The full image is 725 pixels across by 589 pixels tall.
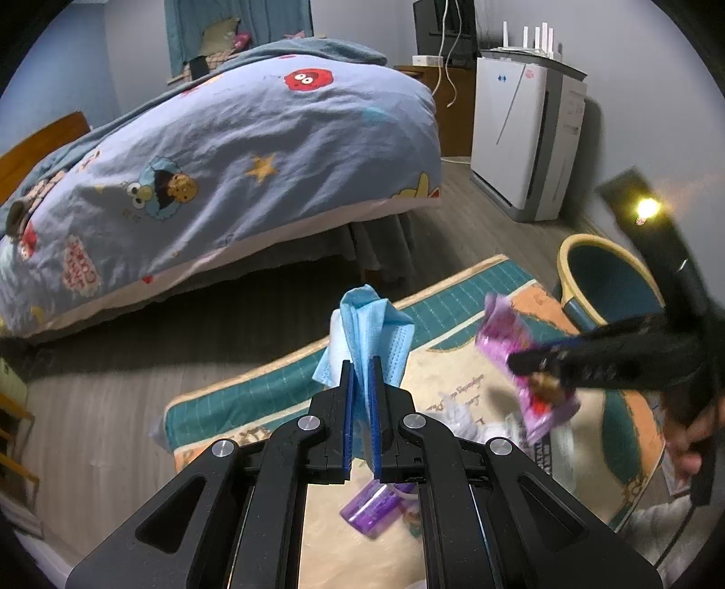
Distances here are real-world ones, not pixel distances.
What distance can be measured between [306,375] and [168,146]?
17.41 inches

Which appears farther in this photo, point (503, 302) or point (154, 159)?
point (154, 159)

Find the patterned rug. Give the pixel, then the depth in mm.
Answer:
[453, 317], 325 mm

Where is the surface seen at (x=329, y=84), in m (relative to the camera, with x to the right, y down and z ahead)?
(-0.051, -0.324, 0.328)

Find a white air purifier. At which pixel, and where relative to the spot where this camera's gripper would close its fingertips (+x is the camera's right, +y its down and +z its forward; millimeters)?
(521, 136), offset (507, -554, 541)

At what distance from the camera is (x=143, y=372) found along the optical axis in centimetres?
54.9

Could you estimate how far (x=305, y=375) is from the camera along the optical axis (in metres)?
0.280

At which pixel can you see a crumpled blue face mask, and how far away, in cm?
(372, 326), 13.8 cm

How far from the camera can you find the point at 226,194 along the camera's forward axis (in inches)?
15.06

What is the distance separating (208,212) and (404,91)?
0.369 metres

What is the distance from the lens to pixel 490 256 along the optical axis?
746mm

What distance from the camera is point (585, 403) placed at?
0.742 ft

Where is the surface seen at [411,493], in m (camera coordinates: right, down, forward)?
(0.041, 0.164, 0.193)

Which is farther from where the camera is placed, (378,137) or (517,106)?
(517,106)

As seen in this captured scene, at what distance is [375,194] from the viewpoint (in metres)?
0.381

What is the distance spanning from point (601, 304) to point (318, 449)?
626mm

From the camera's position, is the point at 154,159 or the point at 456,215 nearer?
the point at 154,159

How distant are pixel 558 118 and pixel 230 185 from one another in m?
0.911

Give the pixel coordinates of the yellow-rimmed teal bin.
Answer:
(607, 281)

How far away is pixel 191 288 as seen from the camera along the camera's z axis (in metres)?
0.534

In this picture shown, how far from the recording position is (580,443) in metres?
0.199

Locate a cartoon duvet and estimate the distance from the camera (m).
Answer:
[227,159], 0.361 m
